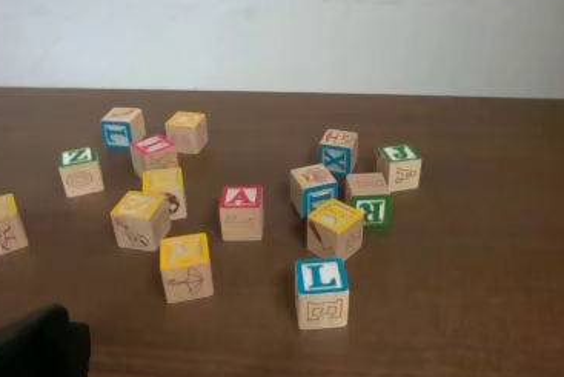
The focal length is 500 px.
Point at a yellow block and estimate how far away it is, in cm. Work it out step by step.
Pixel: (185, 251)
Endpoints: (160, 254), (208, 247)
Size in the image = √((208 − 160)² + (254 − 247)²) = 49 px
True size ≈ 3.1 cm
Depth = focal length × true size ÷ size in the image = 500 × 3.1 ÷ 49 = 31.6 cm
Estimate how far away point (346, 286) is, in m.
0.30
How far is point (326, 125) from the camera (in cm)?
55.4
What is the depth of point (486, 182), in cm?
45.9
